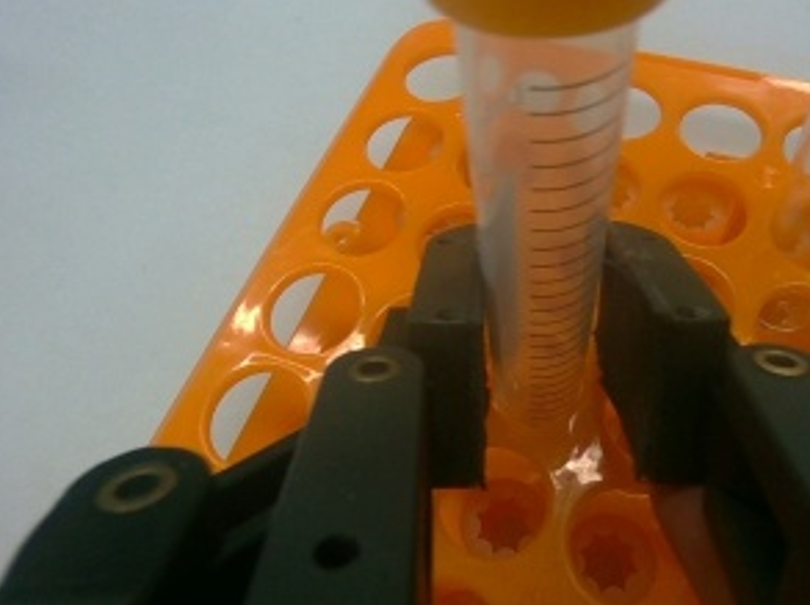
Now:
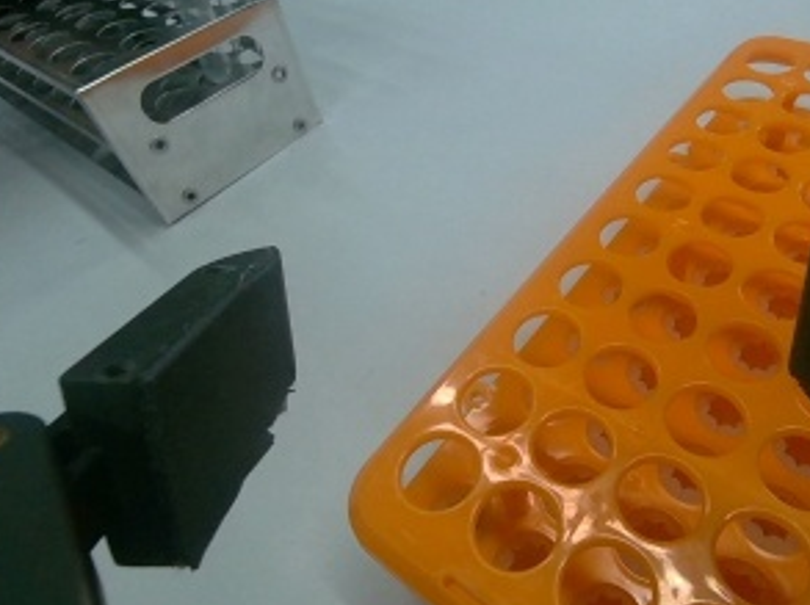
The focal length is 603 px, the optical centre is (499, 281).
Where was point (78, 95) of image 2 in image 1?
out of view
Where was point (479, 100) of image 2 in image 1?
[76, 138]
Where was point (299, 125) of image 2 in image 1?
out of view
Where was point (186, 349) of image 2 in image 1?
on the gripper
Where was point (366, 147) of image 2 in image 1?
out of view
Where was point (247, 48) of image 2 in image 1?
out of view
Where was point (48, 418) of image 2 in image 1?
out of view
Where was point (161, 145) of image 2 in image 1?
out of view
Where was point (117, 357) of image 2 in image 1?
on the gripper
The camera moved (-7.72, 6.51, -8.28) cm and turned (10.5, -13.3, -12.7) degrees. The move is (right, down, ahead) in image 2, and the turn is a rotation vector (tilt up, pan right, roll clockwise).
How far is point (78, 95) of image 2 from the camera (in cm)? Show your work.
Match in image 1: out of view, so can't triangulate
Estimated depth ≈ 24.3 cm
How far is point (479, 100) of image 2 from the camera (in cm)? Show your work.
Match in image 1: (76, 138)
Lens distortion: small
Without the rotation = (76, 138) rotated by (-10.5, 13.3, 12.7) degrees = (291, 198)
Shift in x = 291 - 479 = -188 px
Pixels from centre = 291 - 499 = -208 px
Depth = (focal length × move right - pixels from centre × move ahead) / shift = (603 × (-7.72) - (-208) × (-8.28)) / (-188) = (-4655.16 - 1722.24) / (-188) = -6377.4 / (-188) = 33.9 cm
